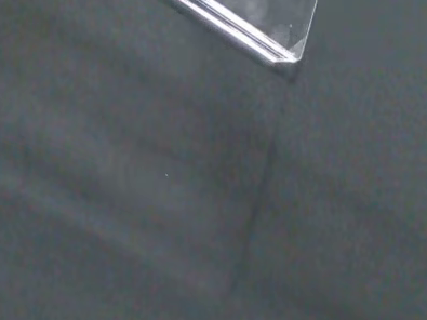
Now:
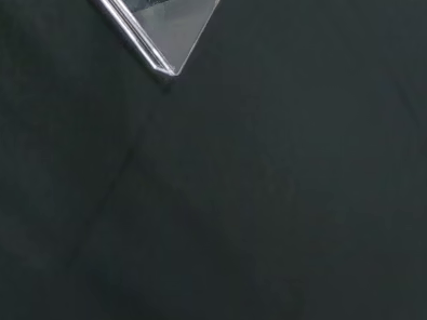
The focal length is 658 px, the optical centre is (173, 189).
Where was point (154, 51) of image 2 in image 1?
[267, 43]
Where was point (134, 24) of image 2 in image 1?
[238, 22]
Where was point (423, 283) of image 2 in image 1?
out of view
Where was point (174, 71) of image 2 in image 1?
[295, 57]
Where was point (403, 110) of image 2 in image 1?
out of view
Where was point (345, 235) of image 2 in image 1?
out of view
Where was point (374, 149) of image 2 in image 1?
out of view
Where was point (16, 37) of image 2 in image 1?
[119, 65]
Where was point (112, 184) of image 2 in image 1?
[261, 188]
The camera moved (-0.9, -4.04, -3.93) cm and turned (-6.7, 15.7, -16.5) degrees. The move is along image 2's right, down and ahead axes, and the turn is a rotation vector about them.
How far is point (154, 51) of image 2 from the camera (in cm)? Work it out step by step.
In image 1: (267, 43)
Lens distortion: small
Corrected for the turn = (267, 43) rotated by (6.7, -15.7, 16.5) degrees = (138, -30)
Shift in y = -30 - 51 = -81 px
Pixels from centre = -30 - 189 = -219 px
Depth = (focal length * move down - pixels from centre * move ahead) / shift = (658 * (-4.04) - (-219) * (-3.93)) / (-81) = (-2658.32 - 860.67) / (-81) = -3518.99 / (-81) = 43.4 cm
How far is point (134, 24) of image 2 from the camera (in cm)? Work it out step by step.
In image 1: (238, 22)
Lens distortion: small
Corrected for the turn = (238, 22) rotated by (6.7, -15.7, 16.5) degrees = (116, -62)
Shift in y = -62 - 24 = -86 px
Pixels from centre = -62 - 189 = -251 px
Depth = (focal length * move down - pixels from centre * move ahead) / shift = (658 * (-4.04) - (-251) * (-3.93)) / (-86) = (-2658.32 - 986.43) / (-86) = -3644.75 / (-86) = 42.4 cm
